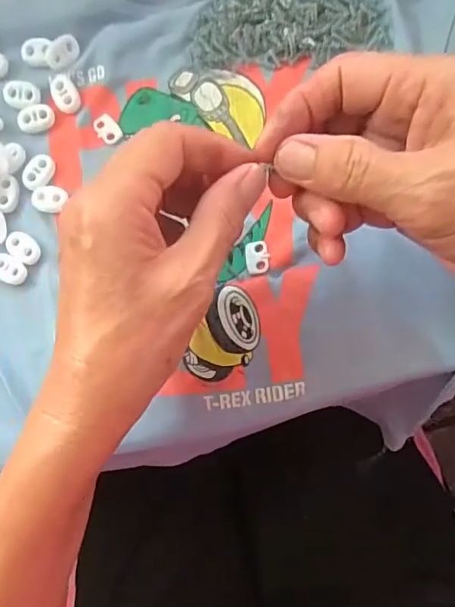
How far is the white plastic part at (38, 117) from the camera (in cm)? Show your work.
Endpoints: (17, 119), (55, 119)
Real size ≈ 2.3 cm
Size in the image = 55 - 17 = 38 px
Focal length ≈ 500 px
Distance = focal length × real size / size in the image = 500 × 2.3 / 38 = 30.3 cm
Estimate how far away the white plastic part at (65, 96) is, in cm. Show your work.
Endpoints: (55, 75), (74, 113)
Real size ≈ 2.6 cm
Size in the image = √((74 - 55)² + (113 - 75)²) = 42 px
Distance = focal length × real size / size in the image = 500 × 2.6 / 42 = 31.0 cm
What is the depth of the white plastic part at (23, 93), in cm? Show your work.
Endpoints: (2, 95), (40, 95)
Real size ≈ 2.3 cm
Size in the image = 40 - 2 = 38 px
Distance = focal length × real size / size in the image = 500 × 2.3 / 38 = 30.3 cm
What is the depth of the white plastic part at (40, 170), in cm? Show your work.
Endpoints: (36, 155), (36, 189)
Real size ≈ 2.1 cm
Size in the image = 189 - 155 = 34 px
Distance = focal length × real size / size in the image = 500 × 2.1 / 34 = 30.9 cm
